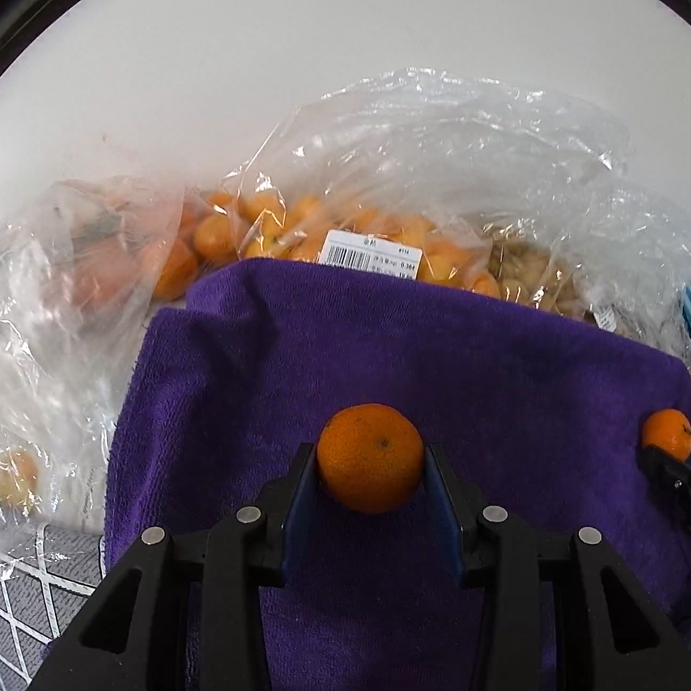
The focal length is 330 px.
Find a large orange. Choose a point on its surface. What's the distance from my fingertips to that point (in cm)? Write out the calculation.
Where the fingertips would meet: at (370, 454), depth ≈ 13.1 cm
Large orange: at (368, 447), depth ≈ 10.5 cm
Forward = object depth - fingertip depth = 10.5 - 13.1 = -2.6 cm
Right of the fingertips ≈ 0.0 cm
Down from the fingertips ≈ -0.9 cm
Straight-line distance = √(forward² + right² + down²) = √((-2.6)² + 0.0² + (-0.9)²) = 2.8 cm
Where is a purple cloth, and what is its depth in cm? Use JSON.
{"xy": [536, 406], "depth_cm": 16.7}
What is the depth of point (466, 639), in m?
0.095
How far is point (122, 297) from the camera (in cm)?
12.6
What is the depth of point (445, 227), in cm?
19.9
